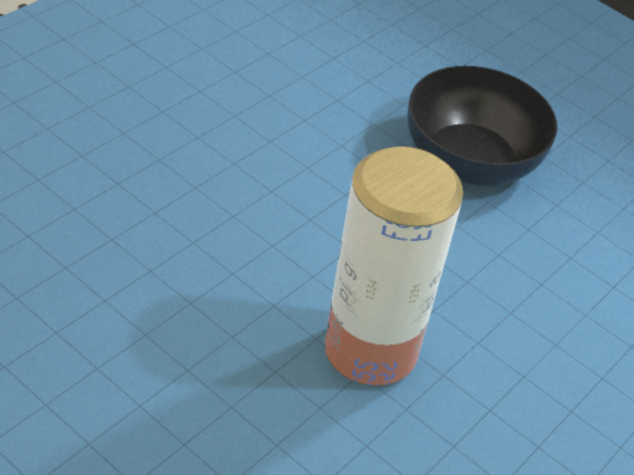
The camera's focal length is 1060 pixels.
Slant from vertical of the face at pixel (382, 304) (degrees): 0
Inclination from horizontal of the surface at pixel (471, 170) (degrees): 82
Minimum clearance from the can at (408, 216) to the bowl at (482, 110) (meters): 0.113
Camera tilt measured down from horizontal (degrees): 46
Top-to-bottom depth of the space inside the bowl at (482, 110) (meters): 0.035
